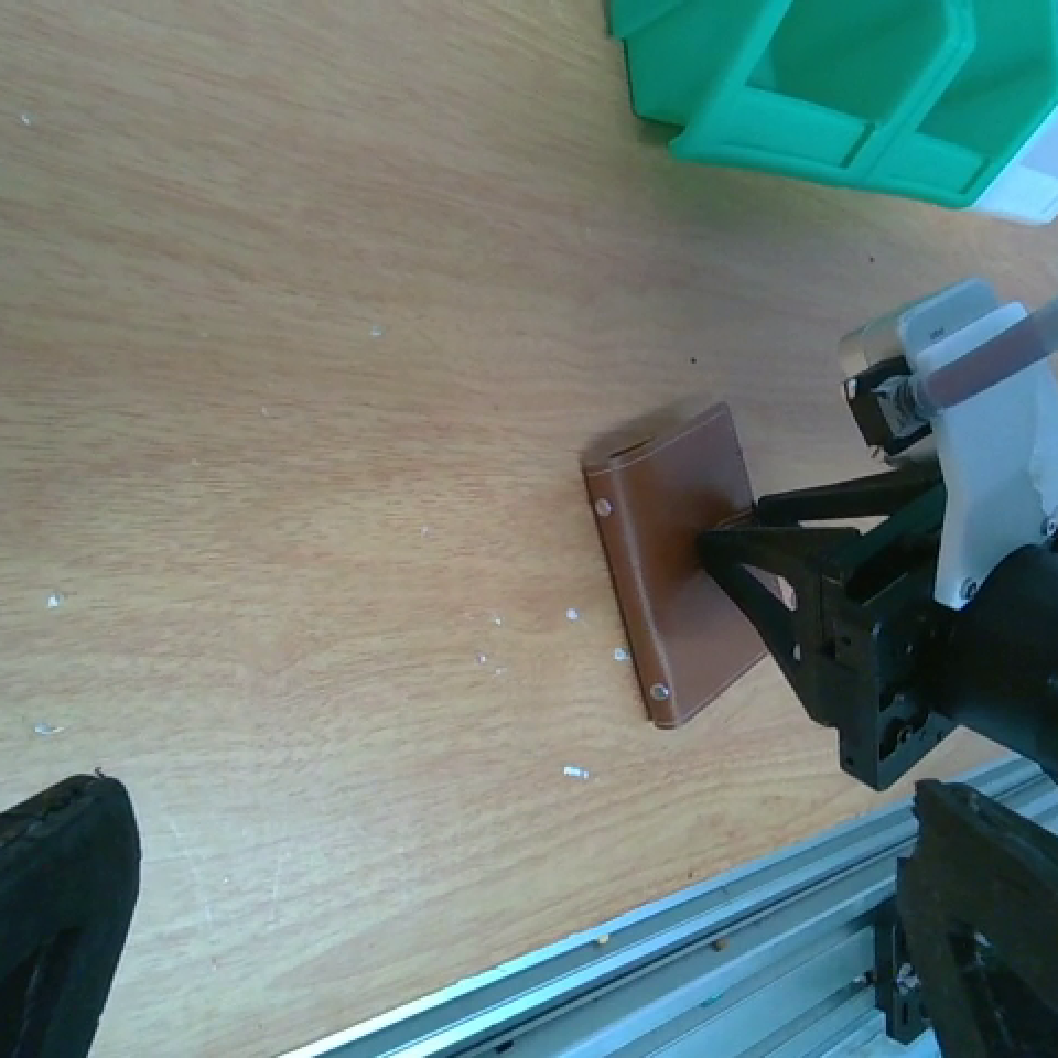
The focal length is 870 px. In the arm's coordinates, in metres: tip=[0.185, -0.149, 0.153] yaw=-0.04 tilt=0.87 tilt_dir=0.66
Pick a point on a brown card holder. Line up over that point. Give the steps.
Brown card holder: at (666, 479)
Going straight down, the gripper lands at: (105, 690)
Offset right in the image ≈ 0.186 m
Offset up in the image ≈ 0.063 m
Image right, in the arm's axes = (cos(yaw), sin(yaw)) = (cos(-0.04), sin(-0.04)) = (0.999, -0.040)
Image up, in the arm's axes = (-sin(yaw), cos(yaw)) = (0.040, 0.999)
Move = offset right × image right + offset up × image up = 0.186 × (0.999, -0.040) + 0.063 × (0.040, 0.999) = (0.188, 0.055) m
New position = tip + move = (0.185, -0.149) + (0.188, 0.055) = (0.373, -0.094) m
Distance to move = √(0.188² + 0.055²) = 0.196 m
Lined up already (within 0.02 m)? 0.196 ≥ 0.02, so no
